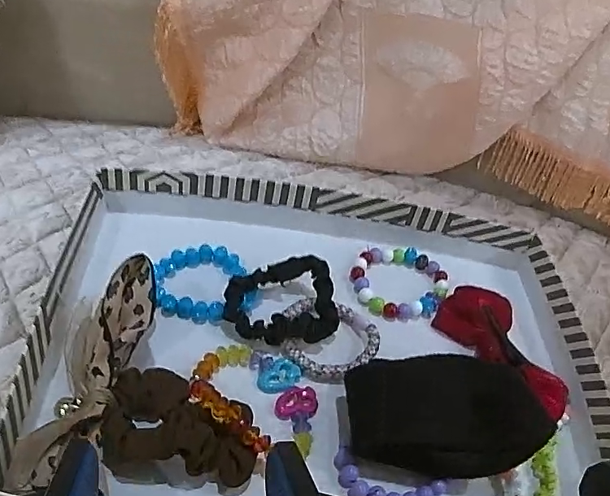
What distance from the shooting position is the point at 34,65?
17.03 inches

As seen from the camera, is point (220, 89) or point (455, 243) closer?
point (455, 243)

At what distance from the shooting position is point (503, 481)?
0.788 feet

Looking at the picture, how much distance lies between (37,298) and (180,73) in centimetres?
22.7

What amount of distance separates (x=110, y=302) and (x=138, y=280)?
0.061 ft

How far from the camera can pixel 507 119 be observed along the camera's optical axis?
0.397 metres

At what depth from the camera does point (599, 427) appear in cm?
25.9

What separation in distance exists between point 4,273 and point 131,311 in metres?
0.120

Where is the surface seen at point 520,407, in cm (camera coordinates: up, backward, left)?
(-7.3, -22.7, -11.2)

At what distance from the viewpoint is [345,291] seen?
0.320m

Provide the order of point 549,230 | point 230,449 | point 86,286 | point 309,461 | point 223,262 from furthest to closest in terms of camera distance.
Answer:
point 549,230
point 223,262
point 86,286
point 309,461
point 230,449

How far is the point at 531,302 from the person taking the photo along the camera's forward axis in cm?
35.8

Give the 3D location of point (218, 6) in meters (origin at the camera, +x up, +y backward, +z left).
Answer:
(0.187, -0.351, 0.055)

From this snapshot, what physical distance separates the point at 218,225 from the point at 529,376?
0.739ft

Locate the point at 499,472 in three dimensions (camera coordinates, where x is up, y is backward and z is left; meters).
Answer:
(-0.105, -0.223, -0.104)

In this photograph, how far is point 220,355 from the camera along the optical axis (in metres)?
0.256

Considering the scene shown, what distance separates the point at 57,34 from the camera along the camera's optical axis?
0.417 meters

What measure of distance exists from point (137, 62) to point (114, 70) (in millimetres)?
26

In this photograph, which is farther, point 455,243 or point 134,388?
point 455,243

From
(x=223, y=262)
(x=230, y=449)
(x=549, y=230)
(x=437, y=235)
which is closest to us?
(x=230, y=449)

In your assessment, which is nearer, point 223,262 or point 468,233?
point 223,262

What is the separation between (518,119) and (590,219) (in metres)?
0.157

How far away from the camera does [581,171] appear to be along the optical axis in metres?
0.427
